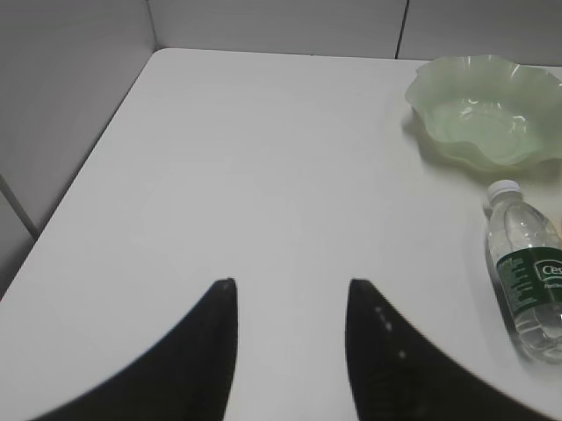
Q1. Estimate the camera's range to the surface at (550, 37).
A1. Approximately 654 mm.

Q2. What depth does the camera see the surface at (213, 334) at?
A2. Approximately 90 mm.

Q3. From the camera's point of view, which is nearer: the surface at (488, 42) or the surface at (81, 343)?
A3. The surface at (81, 343).

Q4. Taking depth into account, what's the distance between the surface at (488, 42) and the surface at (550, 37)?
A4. Approximately 88 mm.

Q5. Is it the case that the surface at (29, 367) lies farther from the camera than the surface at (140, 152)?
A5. No.

